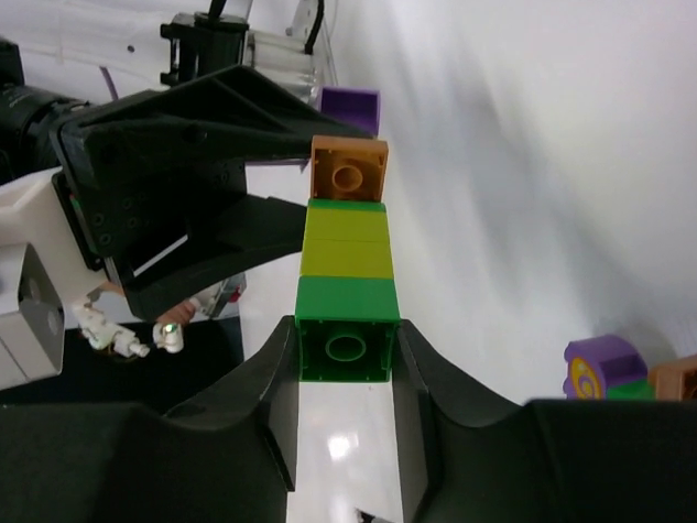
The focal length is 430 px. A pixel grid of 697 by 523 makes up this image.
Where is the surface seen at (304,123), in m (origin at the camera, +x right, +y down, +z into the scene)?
(-0.021, -0.065, 0.207)

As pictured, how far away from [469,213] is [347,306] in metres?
0.19

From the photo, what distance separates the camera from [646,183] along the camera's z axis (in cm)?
19.2

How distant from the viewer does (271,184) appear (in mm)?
736

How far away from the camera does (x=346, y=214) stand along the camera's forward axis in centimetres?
17.6

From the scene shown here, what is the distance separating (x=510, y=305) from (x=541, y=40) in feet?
0.51

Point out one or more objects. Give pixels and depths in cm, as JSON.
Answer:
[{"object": "green brick", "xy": [346, 348], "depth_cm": 14.3}]

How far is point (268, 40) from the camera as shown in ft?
1.61

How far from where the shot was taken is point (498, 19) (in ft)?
0.89

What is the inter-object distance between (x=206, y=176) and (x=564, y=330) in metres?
0.21

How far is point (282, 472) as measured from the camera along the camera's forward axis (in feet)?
0.33

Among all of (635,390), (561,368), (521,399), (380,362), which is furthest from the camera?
(521,399)

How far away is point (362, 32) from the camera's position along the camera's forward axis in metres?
0.43

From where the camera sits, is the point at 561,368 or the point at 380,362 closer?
the point at 380,362

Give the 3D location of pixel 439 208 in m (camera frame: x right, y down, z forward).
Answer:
(0.069, -0.040, 0.329)

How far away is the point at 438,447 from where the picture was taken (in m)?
0.07

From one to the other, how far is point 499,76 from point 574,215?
105mm

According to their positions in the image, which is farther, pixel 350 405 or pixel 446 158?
pixel 350 405
